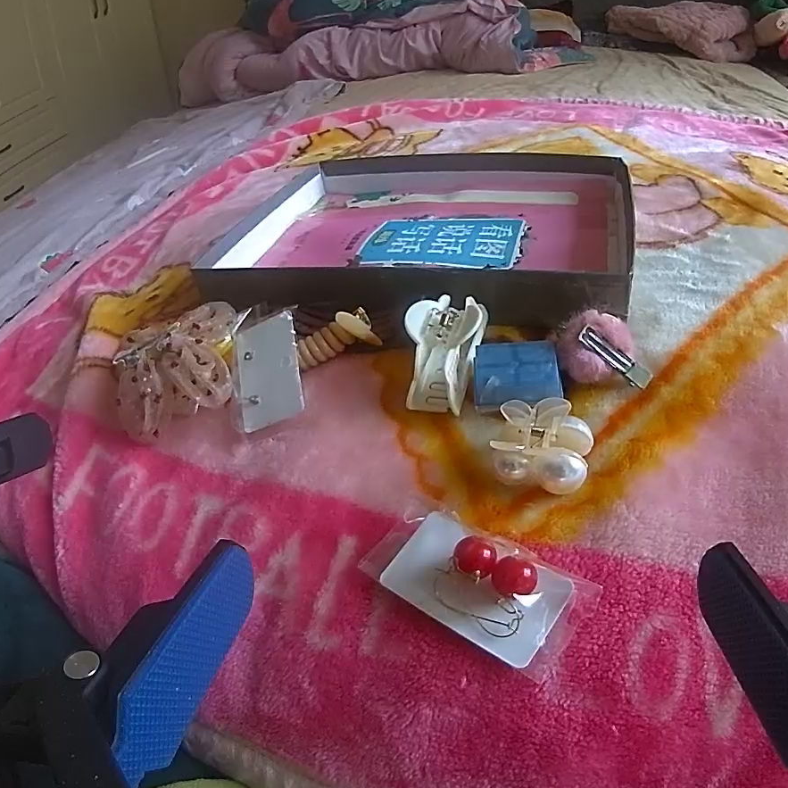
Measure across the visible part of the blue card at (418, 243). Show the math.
Real size ≈ 12.6 cm
Edge pixels: (362, 243), (520, 243)
Apparent size = 520 - 362 = 158 px
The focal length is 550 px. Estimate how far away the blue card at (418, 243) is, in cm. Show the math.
Distance = focal length · real size / apparent size = 550 · 12.6 / 158 = 43.9 cm
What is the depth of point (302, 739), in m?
0.182
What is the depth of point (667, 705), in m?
0.170
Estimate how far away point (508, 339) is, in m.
0.322
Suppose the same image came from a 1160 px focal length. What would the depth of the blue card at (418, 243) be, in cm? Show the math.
Distance = focal length · real size / apparent size = 1160 · 12.6 / 158 = 92.5 cm
